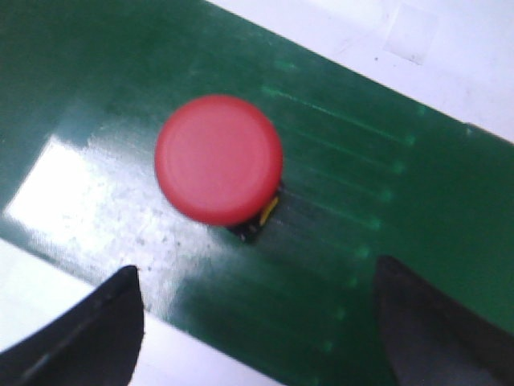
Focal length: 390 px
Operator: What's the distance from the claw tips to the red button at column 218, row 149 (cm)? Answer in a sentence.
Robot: The distance from the fingertips to the red button at column 218, row 149 is 4.4 cm.
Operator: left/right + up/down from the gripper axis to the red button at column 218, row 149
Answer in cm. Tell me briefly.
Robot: Go 1.3 cm to the left and 4.1 cm up.
